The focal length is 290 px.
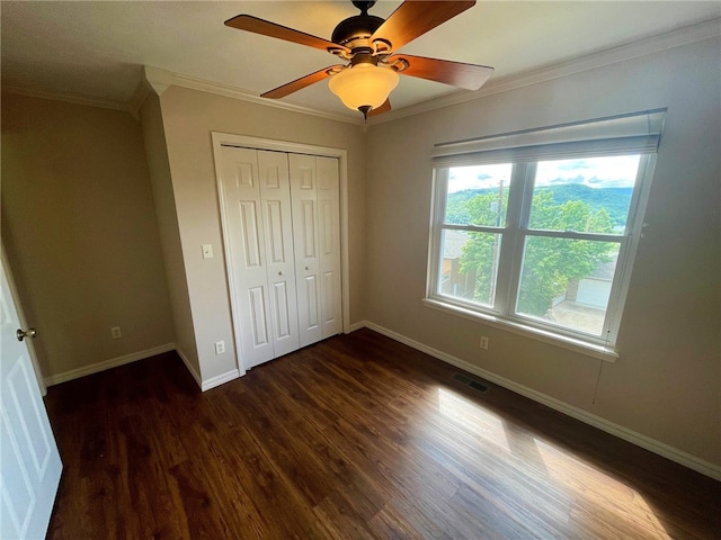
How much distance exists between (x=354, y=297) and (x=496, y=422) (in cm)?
188

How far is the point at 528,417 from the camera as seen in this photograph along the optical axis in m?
2.03

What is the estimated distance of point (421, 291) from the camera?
113 inches

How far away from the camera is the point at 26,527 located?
45.8 inches

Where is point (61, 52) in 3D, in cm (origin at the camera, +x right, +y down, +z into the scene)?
(-164, -120, 157)

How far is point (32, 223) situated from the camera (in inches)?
86.9

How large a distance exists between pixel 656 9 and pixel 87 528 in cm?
356

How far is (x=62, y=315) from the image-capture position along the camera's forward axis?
2.42 meters

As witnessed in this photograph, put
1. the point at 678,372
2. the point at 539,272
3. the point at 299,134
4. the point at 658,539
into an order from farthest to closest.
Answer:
the point at 299,134, the point at 539,272, the point at 678,372, the point at 658,539

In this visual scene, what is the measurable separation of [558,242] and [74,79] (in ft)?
11.4

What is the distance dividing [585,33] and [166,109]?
8.15ft

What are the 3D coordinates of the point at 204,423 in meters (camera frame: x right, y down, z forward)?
(-1.09, 1.08, 2.01)

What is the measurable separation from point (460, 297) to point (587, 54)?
6.05 feet

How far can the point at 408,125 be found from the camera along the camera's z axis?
2666 mm

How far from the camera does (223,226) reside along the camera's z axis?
225 cm

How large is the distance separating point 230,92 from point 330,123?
942 millimetres

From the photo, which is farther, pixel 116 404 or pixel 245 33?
pixel 116 404

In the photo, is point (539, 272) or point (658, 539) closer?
point (658, 539)

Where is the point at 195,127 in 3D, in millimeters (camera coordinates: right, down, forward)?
(-1167, -1008, 2025)

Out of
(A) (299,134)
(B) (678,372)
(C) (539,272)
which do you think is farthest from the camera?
(A) (299,134)

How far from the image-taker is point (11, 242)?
7.03 feet

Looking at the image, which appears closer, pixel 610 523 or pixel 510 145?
pixel 610 523

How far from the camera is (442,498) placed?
4.89 feet
